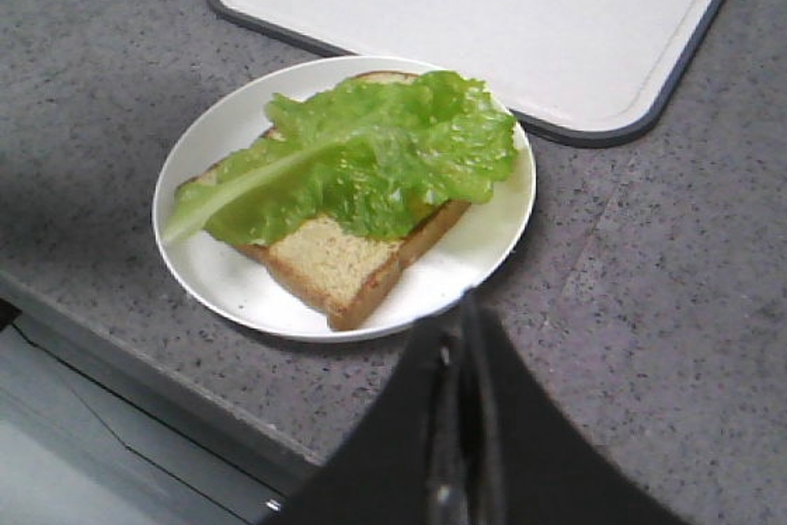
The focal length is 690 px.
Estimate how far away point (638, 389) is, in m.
0.282
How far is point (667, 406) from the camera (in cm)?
27.8
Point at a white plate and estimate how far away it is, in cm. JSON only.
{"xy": [213, 271], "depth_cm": 31.8}
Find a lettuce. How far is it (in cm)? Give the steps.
Pixel: (369, 155)
Edge pixels: (213, 172), (514, 146)
Span in pixels = sqrt((514 - 213)^2 + (172 - 146)^2) = 302 px
Real span ≈ 14.2 cm
Depth = focal length * real span / span in pixels = 690 * 14.2 / 302 = 32.4 cm
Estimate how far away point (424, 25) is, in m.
0.443
